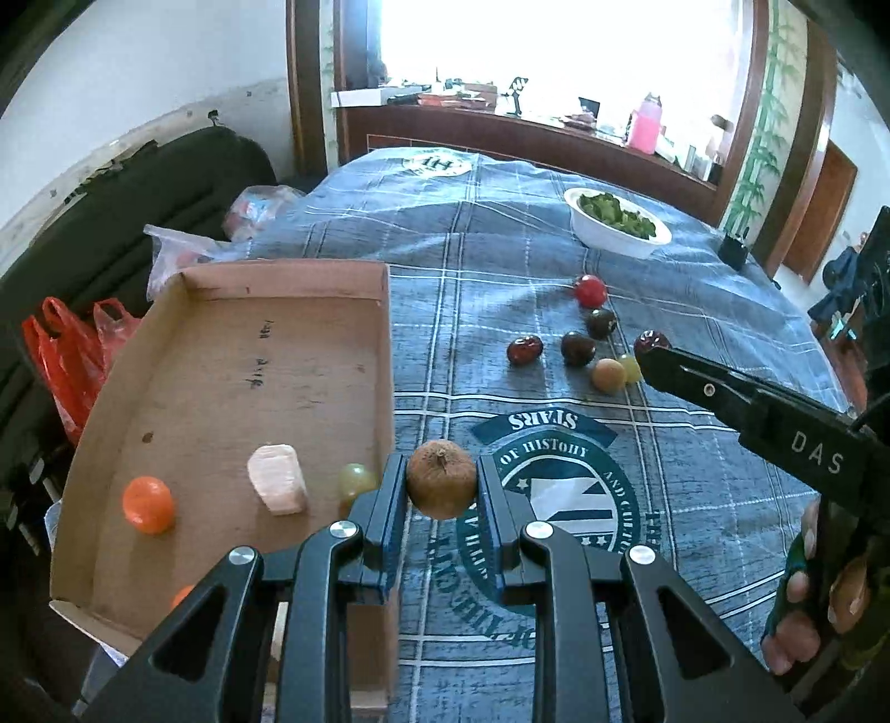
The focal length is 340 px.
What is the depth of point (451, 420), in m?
0.223
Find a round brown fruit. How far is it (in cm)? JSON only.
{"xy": [441, 479], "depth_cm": 10.5}
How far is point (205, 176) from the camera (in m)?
0.766
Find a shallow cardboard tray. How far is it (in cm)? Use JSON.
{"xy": [234, 356], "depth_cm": 23.1}
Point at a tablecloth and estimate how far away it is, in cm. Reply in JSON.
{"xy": [696, 473], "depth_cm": 19.8}
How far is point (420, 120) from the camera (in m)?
0.797
